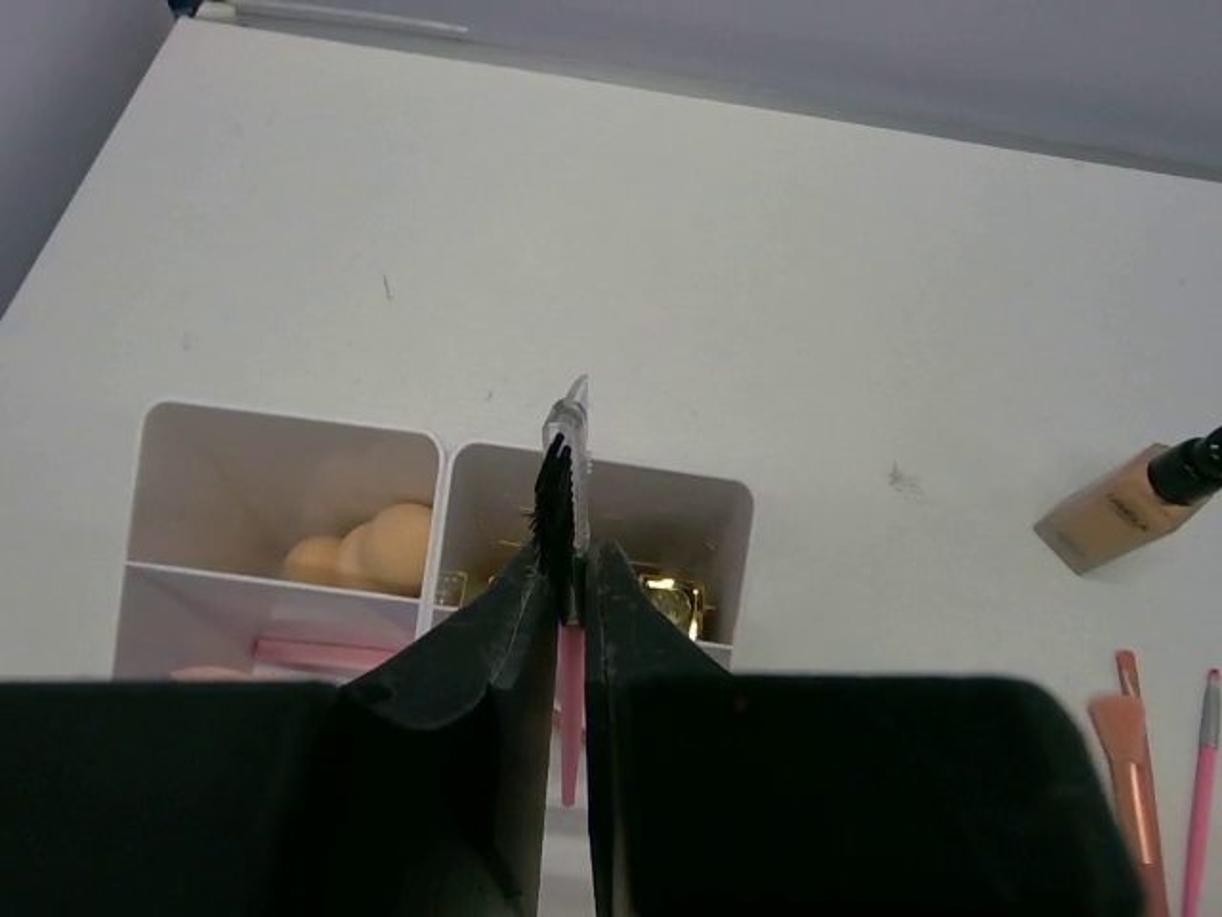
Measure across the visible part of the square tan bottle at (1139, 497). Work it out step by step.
True span ≈ 3.3 cm
Endpoints: (1121, 468), (1163, 536)
Span in the image = √((1163 − 1121)² + (536 − 468)²) = 80 px
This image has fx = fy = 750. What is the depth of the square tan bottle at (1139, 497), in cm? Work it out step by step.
Depth = focal length × true span / span in the image = 750 × 3.3 / 80 = 30.9 cm
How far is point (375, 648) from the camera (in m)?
0.304
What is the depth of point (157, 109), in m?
0.458
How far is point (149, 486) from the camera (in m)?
0.232
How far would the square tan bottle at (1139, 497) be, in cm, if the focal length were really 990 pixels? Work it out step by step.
Depth = focal length × true span / span in the image = 990 × 3.3 / 80 = 40.8 cm
